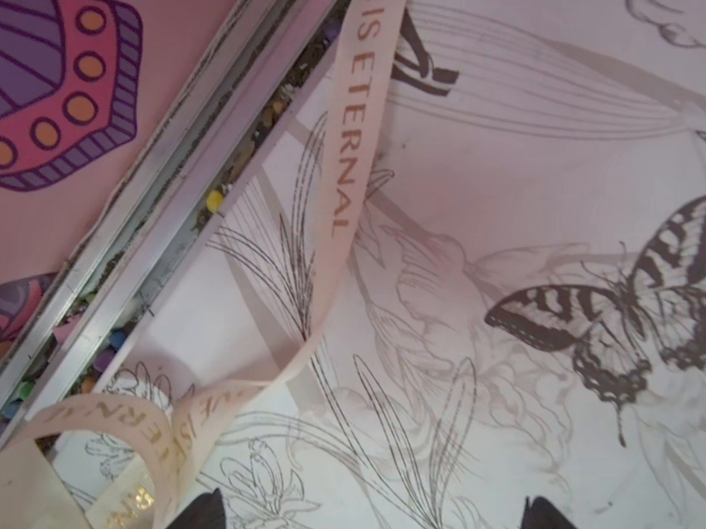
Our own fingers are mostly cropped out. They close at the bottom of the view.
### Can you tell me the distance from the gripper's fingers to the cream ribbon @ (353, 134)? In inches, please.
~4.5 in

